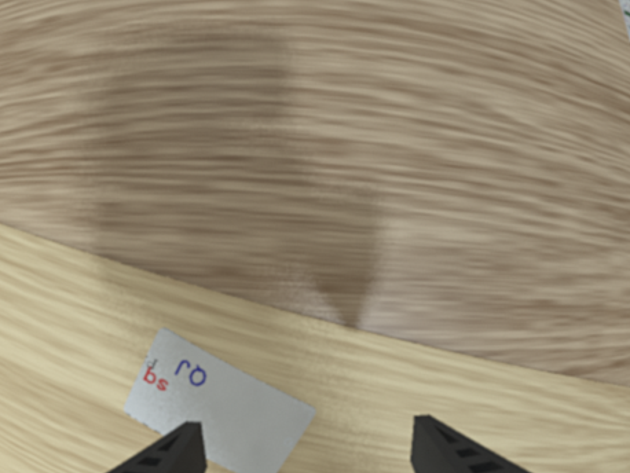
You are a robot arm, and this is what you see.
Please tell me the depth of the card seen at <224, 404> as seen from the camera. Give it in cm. It's about 17.1 cm away.
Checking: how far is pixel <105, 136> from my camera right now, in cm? Roughly 17.1 cm from the viewpoint.
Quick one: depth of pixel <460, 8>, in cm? About 18.4 cm.
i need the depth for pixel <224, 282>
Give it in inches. Close to 6.9 in.
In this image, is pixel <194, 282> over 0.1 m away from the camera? Yep
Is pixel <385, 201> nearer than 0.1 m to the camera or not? Nope
